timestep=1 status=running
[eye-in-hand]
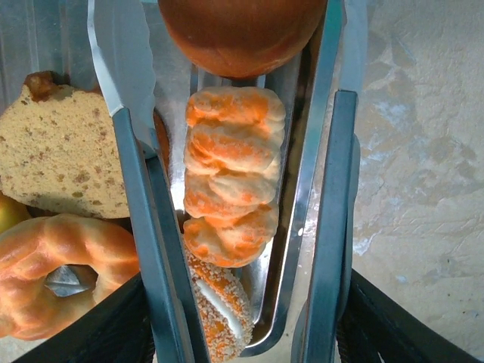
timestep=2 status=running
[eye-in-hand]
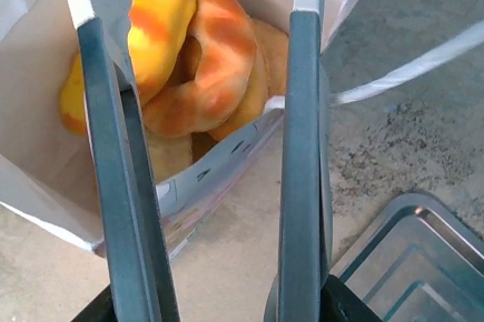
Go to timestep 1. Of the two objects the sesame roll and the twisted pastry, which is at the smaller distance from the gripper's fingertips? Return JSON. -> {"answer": "twisted pastry"}
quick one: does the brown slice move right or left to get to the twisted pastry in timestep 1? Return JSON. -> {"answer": "right"}
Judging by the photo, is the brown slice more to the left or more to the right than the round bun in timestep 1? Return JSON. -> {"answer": "left"}
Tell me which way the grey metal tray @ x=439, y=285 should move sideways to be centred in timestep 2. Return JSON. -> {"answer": "left"}
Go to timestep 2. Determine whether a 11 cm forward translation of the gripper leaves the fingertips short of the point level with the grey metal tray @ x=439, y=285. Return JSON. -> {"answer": true}
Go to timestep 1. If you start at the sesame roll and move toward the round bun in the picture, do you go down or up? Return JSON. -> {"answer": "up"}
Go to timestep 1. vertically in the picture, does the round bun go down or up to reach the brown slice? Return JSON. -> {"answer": "down"}
